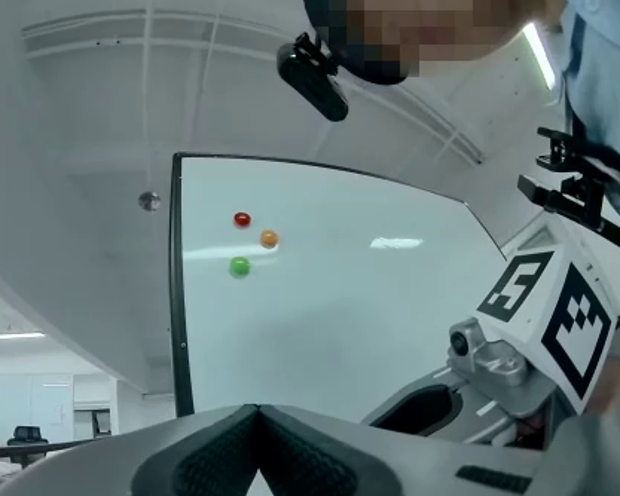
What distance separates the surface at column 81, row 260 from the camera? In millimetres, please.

1769mm

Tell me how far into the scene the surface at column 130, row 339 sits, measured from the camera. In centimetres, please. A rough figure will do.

277cm

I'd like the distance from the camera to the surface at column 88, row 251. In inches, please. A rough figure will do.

75in

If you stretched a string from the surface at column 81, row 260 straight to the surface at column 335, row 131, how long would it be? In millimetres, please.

3313mm

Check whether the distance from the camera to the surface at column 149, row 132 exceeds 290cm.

No

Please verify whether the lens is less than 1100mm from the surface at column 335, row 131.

No

